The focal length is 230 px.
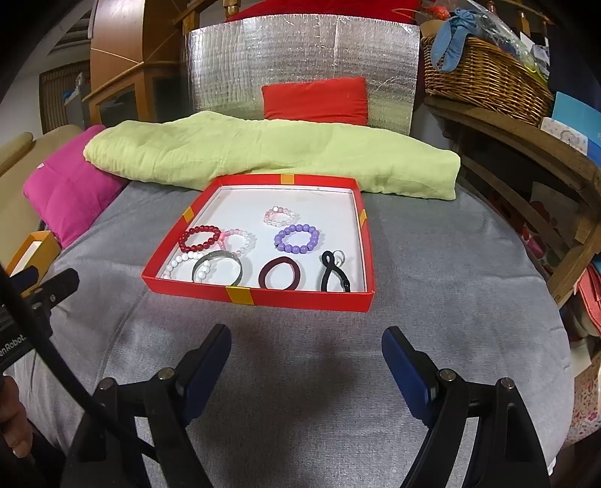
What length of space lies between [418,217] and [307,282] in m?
0.247

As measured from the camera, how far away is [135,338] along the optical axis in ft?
0.629

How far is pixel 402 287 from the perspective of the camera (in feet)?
0.821

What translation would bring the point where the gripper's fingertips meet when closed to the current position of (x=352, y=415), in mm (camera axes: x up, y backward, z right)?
(-82, -21, 36)

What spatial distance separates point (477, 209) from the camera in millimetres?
385

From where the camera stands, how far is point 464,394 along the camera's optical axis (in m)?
0.056

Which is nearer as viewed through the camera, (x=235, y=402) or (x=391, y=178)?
(x=235, y=402)

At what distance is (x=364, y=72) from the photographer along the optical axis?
25.42 inches

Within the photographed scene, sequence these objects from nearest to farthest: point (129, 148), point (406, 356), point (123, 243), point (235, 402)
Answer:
point (406, 356), point (235, 402), point (123, 243), point (129, 148)

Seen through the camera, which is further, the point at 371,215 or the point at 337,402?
the point at 371,215

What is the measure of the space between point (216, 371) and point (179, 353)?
13.3 cm

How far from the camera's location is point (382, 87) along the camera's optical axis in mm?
674

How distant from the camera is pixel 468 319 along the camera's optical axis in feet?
0.696

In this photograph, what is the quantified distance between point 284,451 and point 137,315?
21.4cm

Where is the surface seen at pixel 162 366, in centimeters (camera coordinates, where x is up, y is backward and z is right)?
(-9.7, -17.4, -13.6)

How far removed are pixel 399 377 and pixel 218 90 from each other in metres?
1.116

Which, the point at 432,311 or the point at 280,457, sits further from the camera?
the point at 432,311

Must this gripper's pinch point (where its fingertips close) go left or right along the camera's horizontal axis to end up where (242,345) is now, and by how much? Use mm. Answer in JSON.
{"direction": "left", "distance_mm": 58}

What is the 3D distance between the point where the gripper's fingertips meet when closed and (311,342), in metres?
0.079

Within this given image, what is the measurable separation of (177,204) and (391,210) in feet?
1.315

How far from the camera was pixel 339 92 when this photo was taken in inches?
26.67

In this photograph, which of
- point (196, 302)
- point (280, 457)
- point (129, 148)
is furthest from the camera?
point (129, 148)

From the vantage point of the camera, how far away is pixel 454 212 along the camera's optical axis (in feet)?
1.265

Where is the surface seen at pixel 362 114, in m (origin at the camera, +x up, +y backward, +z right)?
(0.555, -0.707, 0.215)

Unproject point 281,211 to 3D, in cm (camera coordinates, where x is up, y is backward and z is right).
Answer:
(8.1, -34.4, -3.6)

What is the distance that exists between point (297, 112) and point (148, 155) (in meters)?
0.586

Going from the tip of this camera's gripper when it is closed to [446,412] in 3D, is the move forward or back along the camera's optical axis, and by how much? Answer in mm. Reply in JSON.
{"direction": "back", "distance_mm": 78}
